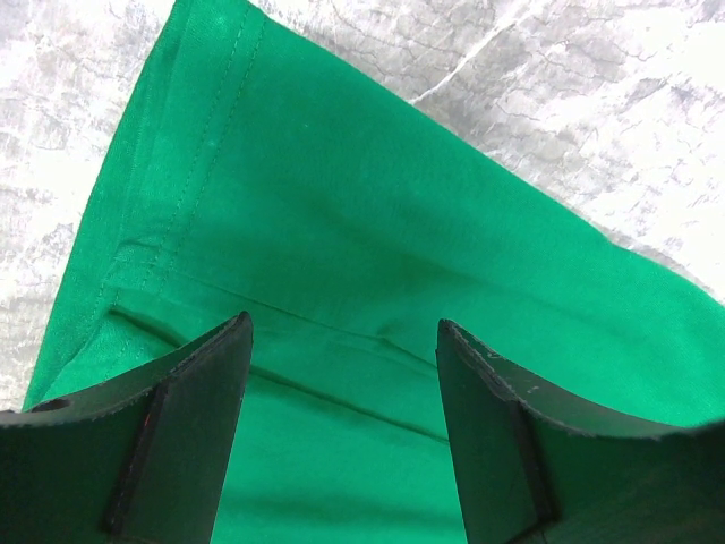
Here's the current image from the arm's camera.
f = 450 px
1. Between the spot at pixel (x=199, y=478) and the spot at pixel (x=662, y=343), which is at greater depth?
the spot at pixel (x=662, y=343)
2. The spot at pixel (x=295, y=391) nearer to the lens than the spot at pixel (x=286, y=202)? Answer yes or no.
no
3. Camera distance of the spot at pixel (x=326, y=334)?
19.6 centimeters
4. depth of the spot at pixel (x=65, y=398)
8.2 centimeters
5. Determine whether the spot at pixel (x=403, y=389) is positioned at a distance of less than 43 centimeters from the camera. Answer yes or no.
yes
